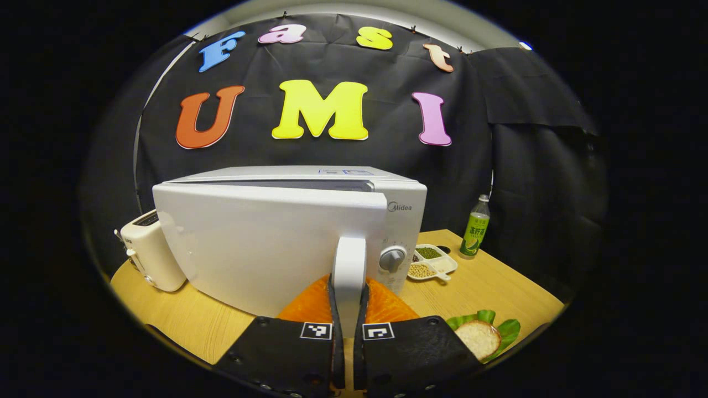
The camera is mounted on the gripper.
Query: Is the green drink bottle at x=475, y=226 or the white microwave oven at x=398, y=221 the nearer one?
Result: white microwave oven
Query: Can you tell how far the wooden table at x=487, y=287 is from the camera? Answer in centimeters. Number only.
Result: 27
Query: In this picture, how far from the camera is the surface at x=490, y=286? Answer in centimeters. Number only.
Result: 27
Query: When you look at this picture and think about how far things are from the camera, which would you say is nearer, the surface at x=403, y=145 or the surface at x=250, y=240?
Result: surface at x=250, y=240
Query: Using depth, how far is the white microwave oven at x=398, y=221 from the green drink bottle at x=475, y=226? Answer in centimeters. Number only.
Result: 31
